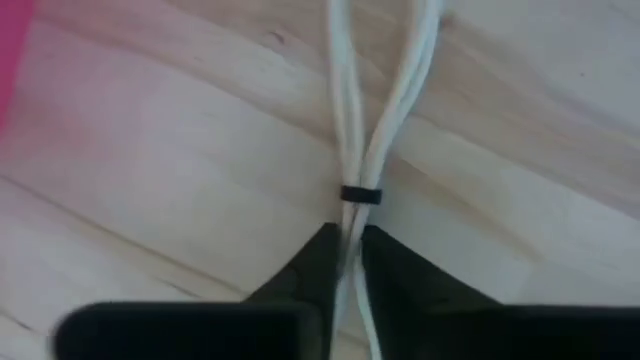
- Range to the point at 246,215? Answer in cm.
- 11 cm
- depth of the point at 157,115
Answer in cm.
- 10 cm
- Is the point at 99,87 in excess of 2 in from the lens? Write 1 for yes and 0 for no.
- 1
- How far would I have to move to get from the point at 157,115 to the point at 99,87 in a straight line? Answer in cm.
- 2 cm
